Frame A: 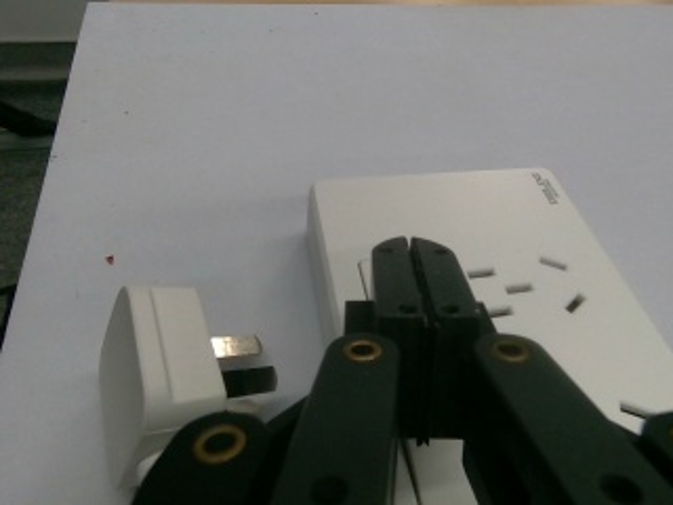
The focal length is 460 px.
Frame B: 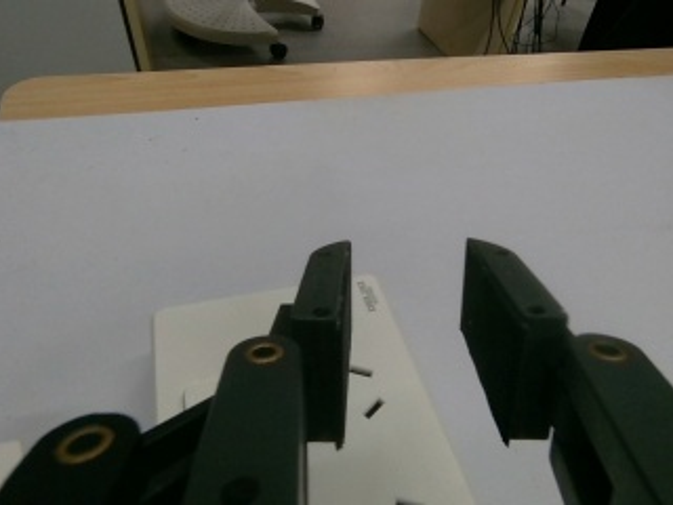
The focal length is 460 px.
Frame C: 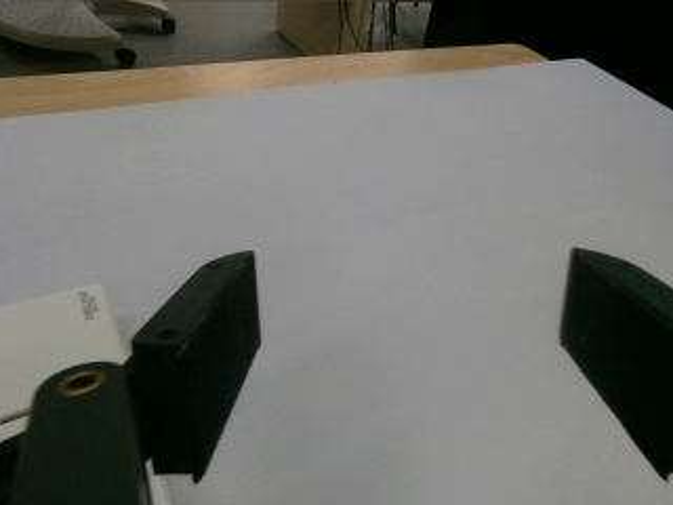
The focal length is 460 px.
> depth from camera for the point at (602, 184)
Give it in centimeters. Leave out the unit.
36.9
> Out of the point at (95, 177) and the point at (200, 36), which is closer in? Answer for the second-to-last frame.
point at (95, 177)
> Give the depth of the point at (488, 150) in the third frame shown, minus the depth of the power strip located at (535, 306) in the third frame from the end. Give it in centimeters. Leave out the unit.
25.4
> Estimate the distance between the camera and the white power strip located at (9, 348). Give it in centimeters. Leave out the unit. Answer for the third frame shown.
16.5
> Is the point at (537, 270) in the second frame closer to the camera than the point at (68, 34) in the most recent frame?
yep
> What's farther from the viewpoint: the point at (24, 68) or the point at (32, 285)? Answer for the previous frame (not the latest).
point at (24, 68)
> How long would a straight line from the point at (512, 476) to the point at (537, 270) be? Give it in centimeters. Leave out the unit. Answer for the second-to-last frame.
10.8
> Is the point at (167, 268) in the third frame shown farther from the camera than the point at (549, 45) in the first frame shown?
nope
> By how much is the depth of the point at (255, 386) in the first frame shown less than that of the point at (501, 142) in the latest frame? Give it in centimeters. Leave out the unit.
27.9
